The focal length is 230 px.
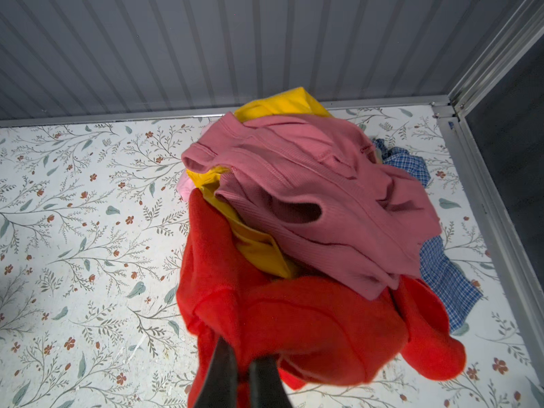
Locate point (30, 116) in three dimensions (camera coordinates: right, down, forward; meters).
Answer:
(-0.653, -0.221, 0.538)

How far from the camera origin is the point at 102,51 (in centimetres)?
40.6

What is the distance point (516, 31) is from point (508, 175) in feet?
0.72

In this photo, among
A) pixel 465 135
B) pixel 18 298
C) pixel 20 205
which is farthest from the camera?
pixel 465 135

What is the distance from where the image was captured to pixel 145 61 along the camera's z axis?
43.1 centimetres

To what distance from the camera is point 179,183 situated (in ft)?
1.41

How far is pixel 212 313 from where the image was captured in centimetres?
7.8

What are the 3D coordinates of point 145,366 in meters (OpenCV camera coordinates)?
(-0.188, 0.224, 0.321)

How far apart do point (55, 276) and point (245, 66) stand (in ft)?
1.69

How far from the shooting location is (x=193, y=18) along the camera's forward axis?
0.37 meters

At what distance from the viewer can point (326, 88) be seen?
0.51 metres

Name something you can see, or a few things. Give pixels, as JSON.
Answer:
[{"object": "red cloth", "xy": [318, 318]}]

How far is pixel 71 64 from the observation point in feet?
1.39

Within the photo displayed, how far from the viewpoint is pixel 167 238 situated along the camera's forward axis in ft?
1.30

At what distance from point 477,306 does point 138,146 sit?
647 mm

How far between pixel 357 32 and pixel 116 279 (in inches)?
22.88

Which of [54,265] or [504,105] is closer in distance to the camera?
[54,265]

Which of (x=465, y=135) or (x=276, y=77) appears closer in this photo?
(x=276, y=77)
